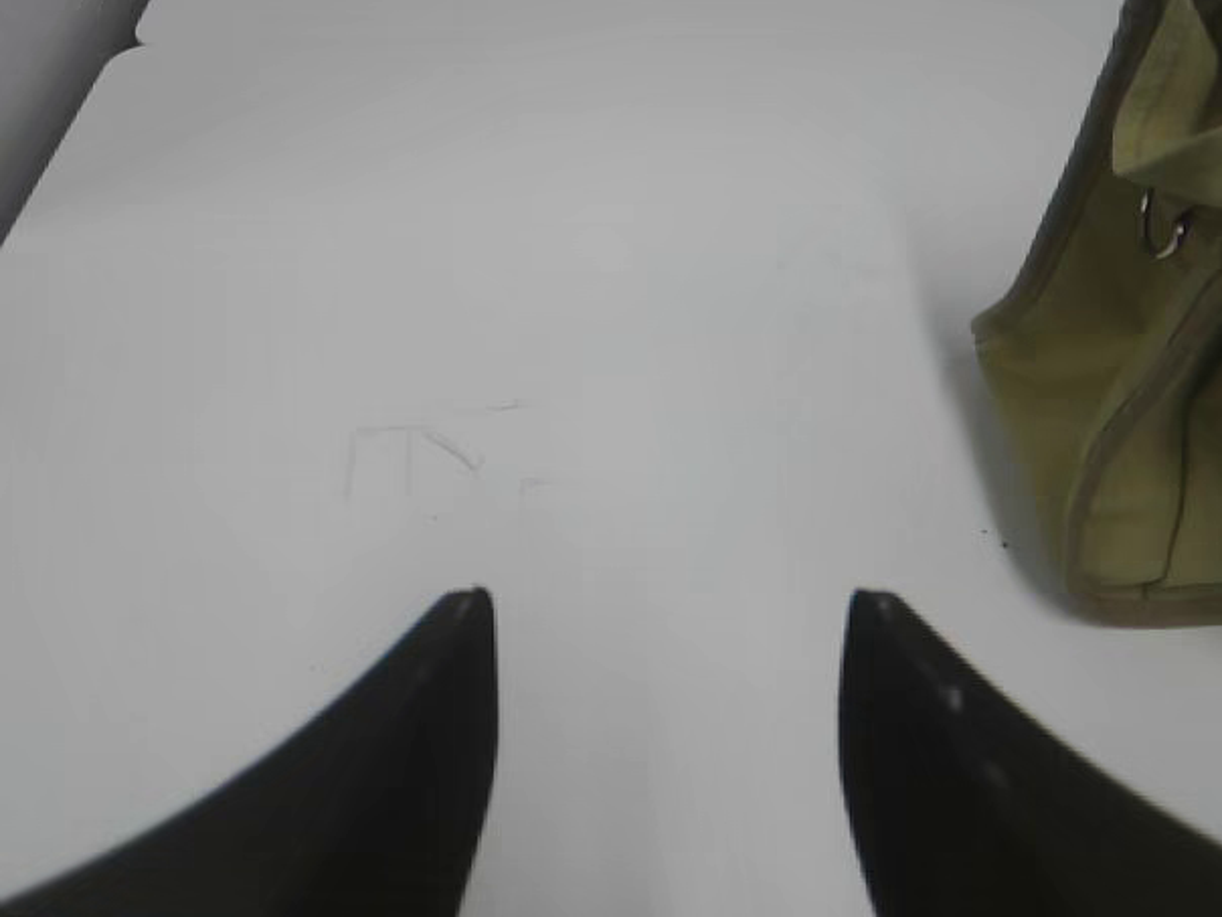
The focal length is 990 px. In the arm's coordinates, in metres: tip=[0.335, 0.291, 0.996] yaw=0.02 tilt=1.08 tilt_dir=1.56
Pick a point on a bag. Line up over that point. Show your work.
Bag: pixel (1154, 411)
Going straight down, the gripper lands: below the image
Offset right in the image: about 0.116 m
Offset up in the image: about 0.096 m
Image right, in the arm's axes = (cos(yaw), sin(yaw)) = (cos(0.02), sin(0.02)) = (1.000, 0.020)
Image up, in the arm's axes = (-sin(yaw), cos(yaw)) = (-0.020, 1.000)
Move = offset right * image right + offset up * image up = 0.116 * (1.000, 0.020) + 0.096 * (-0.020, 1.000) = (0.114, 0.098) m
Goal = tip + move = (0.335, 0.291) + (0.114, 0.098) = (0.449, 0.389) m
Distance to move = sqrt(0.114^2 + 0.098^2) = 0.150 m
Lined up before the move (within 0.02 m)? 0.150 >= 0.02, so no
